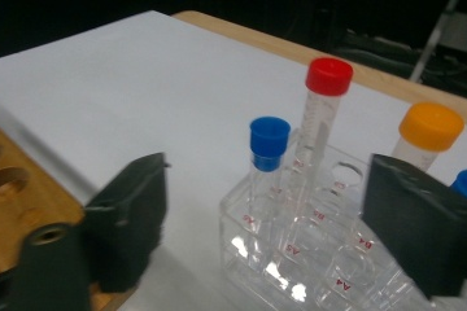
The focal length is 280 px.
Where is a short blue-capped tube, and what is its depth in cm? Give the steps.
Location: (270, 144)
Edges: (269, 117), (269, 171)
Size in the image = 171 - 117 = 54 px
Real size: about 2.3 cm
Depth = focal length * real size / size in the image = 280 * 2.3 / 54 = 11.9 cm
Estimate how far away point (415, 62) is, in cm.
175.1
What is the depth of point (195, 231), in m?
0.211
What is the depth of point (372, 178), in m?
0.088
